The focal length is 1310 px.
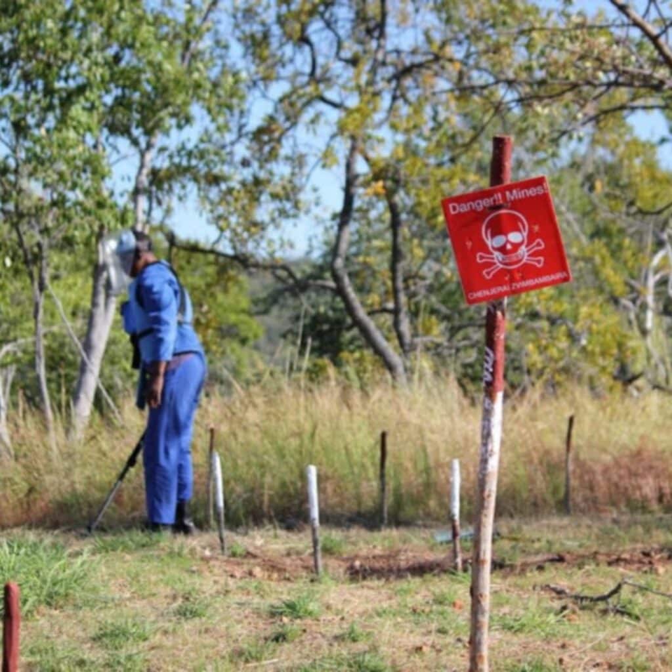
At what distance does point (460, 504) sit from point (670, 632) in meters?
3.79

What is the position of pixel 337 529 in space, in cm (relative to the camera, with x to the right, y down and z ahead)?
(1, 129, 873)

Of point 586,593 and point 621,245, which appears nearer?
point 586,593

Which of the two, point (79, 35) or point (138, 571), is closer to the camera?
point (138, 571)

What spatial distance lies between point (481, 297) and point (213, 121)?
9058mm

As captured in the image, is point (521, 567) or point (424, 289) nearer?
point (521, 567)

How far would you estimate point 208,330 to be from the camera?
702 inches

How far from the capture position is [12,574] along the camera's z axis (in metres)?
6.02

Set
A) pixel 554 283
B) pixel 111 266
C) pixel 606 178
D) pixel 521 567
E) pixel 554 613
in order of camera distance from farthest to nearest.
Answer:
pixel 606 178
pixel 111 266
pixel 521 567
pixel 554 613
pixel 554 283

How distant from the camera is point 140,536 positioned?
25.7 ft

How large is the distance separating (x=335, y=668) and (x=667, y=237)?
12922mm

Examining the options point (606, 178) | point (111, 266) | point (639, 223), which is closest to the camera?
point (111, 266)

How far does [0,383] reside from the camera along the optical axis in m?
11.5

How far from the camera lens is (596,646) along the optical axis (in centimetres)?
550

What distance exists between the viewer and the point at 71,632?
5.67 meters

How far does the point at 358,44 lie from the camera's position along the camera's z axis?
16.3m

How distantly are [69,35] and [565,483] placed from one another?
5251 millimetres

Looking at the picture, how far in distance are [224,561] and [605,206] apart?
49.0 feet

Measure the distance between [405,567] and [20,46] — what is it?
18.4ft

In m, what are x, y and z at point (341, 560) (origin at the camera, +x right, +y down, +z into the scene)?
(0.03, 1.28, 7.49)

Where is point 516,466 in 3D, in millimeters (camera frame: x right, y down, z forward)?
(1361, 985, 9883)

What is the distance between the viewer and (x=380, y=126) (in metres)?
15.7

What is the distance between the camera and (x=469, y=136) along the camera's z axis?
51.4ft
